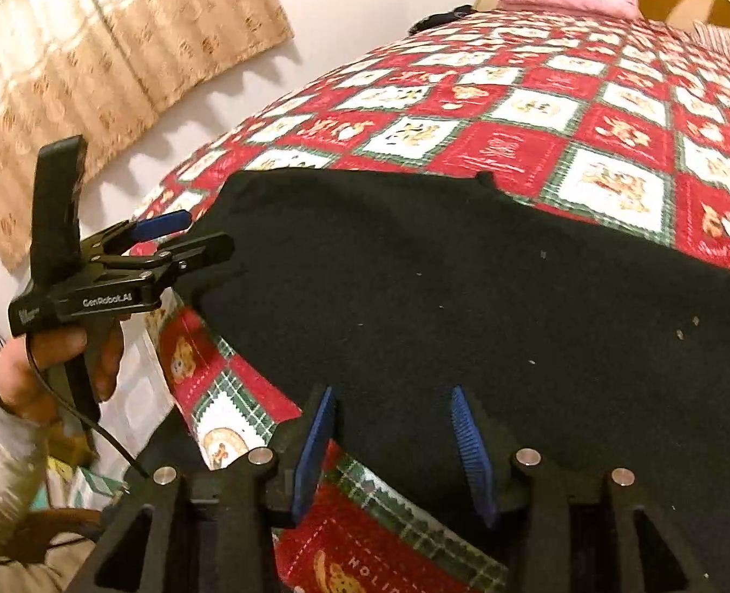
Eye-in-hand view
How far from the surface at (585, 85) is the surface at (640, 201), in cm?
22.0 cm
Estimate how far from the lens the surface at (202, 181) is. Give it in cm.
39.4 cm
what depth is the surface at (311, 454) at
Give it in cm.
8.2 cm
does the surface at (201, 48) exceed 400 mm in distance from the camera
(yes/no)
yes
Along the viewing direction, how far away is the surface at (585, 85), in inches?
10.1 in
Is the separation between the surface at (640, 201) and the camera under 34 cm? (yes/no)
yes
